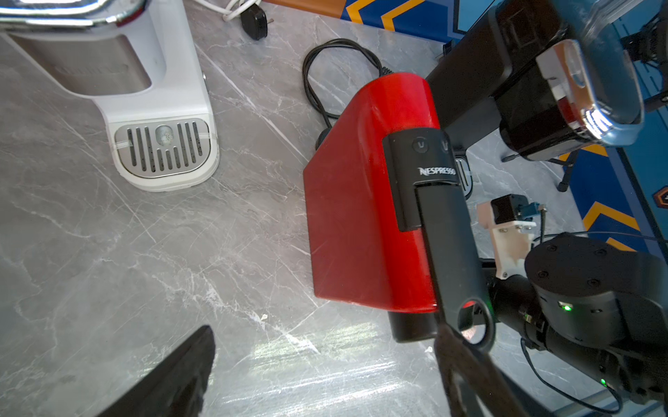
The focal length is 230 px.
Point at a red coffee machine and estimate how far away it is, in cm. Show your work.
Position in the image: (395, 259)
Opposite edges: (353, 99), (413, 340)
Span in pixels = √((413 − 353)² + (340 − 99)²) = 248 px
True span ≈ 19.0 cm
Distance from the camera = focal length × true span / span in pixels = 230 × 19.0 / 248 = 17.6 cm
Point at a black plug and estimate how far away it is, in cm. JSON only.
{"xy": [254, 18], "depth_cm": 36.7}
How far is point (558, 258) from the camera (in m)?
0.21
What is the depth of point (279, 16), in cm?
43.5
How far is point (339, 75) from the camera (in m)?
0.44
